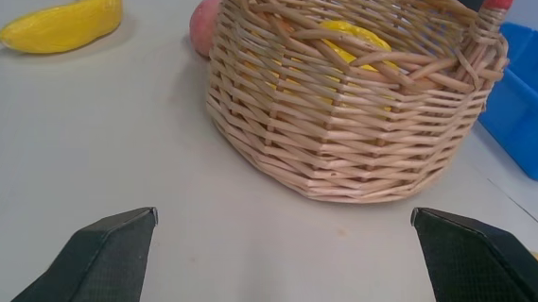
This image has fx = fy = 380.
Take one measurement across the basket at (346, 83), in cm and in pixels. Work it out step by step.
Physical size: about 17.7 cm
Edges: (211, 59), (483, 108)
Size in the image = sqrt((483 - 211)^2 + (108 - 59)^2) = 276 px
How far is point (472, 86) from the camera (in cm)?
19.8
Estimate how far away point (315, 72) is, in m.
0.199
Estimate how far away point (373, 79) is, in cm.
19.1
